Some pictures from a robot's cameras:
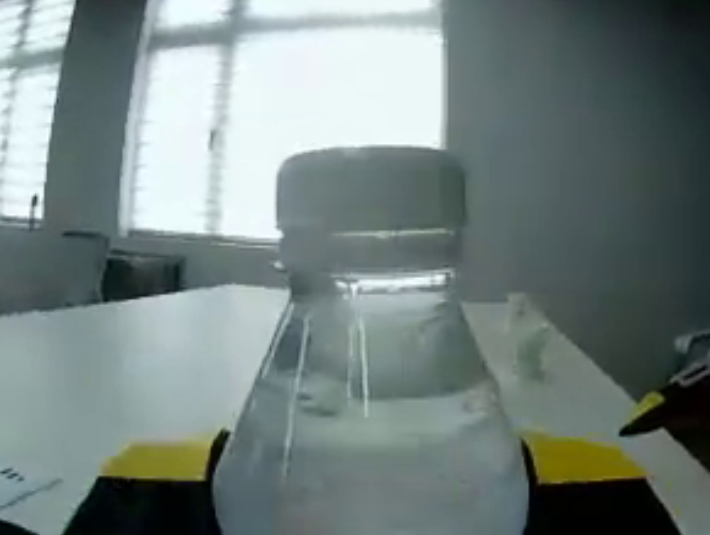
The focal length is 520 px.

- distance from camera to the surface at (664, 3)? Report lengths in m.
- approximately 2.00 m
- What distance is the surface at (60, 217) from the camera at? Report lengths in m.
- approximately 2.85 m
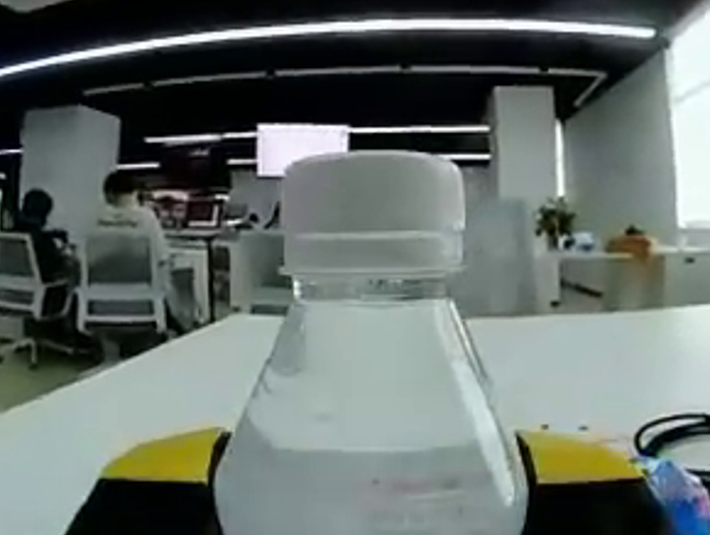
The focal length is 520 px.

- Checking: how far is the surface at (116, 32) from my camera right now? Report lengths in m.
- approximately 4.07 m
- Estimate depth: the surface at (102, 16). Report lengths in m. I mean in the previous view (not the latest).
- approximately 2.76 m
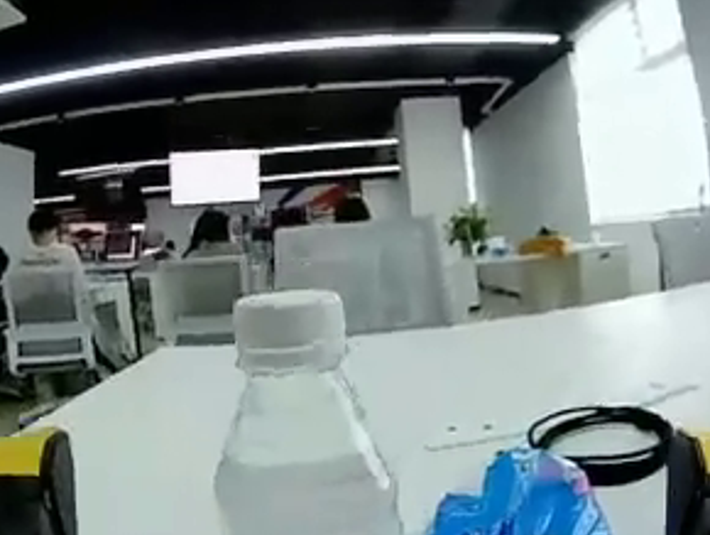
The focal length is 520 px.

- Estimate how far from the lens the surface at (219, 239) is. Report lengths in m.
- approximately 2.87 m
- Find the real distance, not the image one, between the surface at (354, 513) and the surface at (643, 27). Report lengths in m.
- approximately 4.33 m
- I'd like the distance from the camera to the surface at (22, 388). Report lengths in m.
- approximately 2.99 m
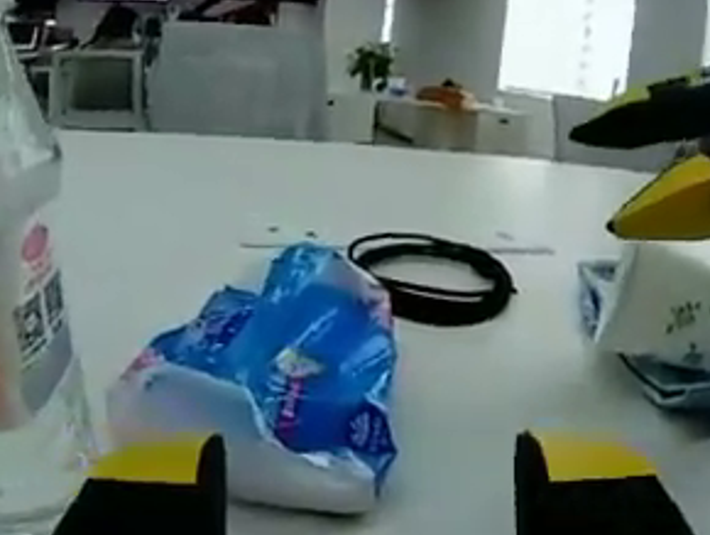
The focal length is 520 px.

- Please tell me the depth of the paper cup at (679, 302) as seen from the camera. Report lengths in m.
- approximately 0.23 m
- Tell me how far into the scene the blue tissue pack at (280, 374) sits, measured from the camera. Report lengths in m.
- approximately 0.19 m
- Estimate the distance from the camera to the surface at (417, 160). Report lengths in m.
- approximately 0.88 m
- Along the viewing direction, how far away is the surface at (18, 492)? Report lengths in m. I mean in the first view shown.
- approximately 0.32 m
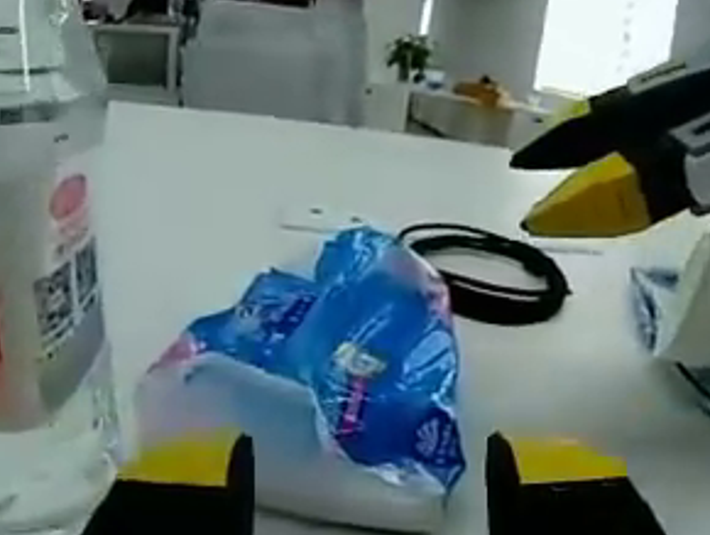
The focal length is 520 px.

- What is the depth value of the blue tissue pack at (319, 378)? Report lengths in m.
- approximately 0.15 m
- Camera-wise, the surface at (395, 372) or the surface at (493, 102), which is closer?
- the surface at (395, 372)
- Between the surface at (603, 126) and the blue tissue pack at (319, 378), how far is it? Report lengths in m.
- approximately 0.17 m
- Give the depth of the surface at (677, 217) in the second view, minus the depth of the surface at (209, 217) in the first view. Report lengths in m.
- 1.49 m
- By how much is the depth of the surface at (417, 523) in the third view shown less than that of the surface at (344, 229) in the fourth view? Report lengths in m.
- 0.16 m
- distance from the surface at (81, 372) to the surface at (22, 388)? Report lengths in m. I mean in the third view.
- approximately 0.70 m
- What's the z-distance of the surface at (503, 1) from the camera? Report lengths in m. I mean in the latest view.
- approximately 5.04 m
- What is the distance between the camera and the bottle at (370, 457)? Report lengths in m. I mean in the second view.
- approximately 0.08 m
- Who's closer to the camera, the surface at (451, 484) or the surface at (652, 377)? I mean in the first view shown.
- the surface at (451, 484)
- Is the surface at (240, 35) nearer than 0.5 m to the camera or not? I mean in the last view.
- no
